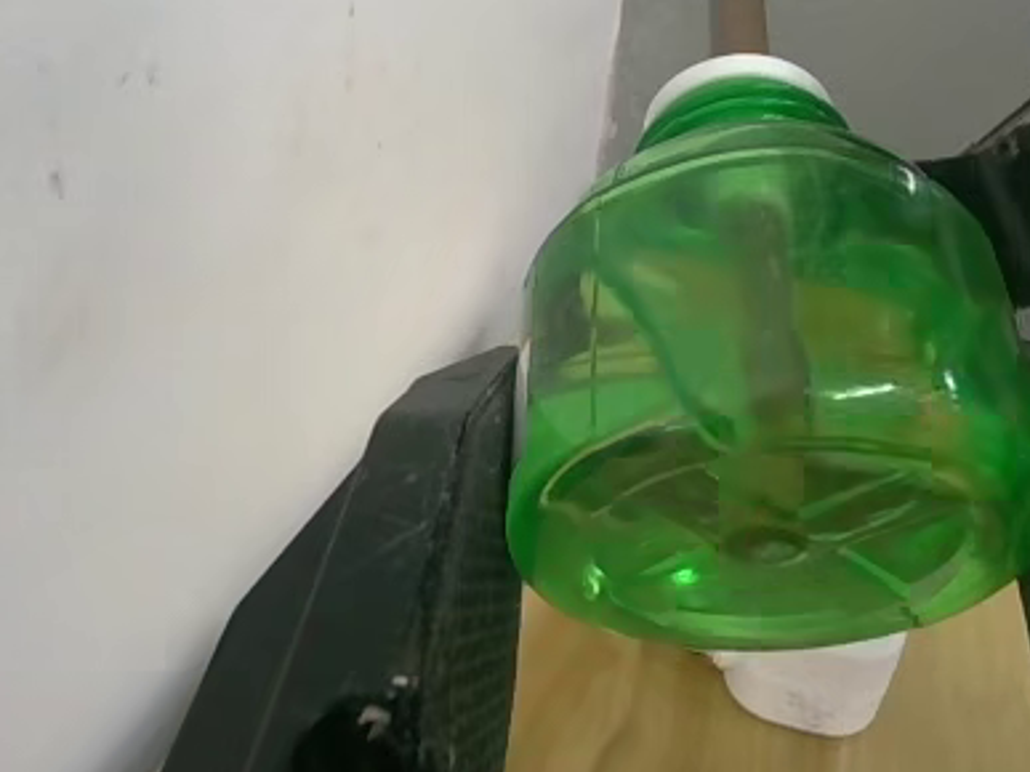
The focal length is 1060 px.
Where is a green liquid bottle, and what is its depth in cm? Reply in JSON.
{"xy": [786, 445], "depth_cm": 7.0}
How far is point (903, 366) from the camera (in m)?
0.07
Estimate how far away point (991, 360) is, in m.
0.08
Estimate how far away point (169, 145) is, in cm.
25.1
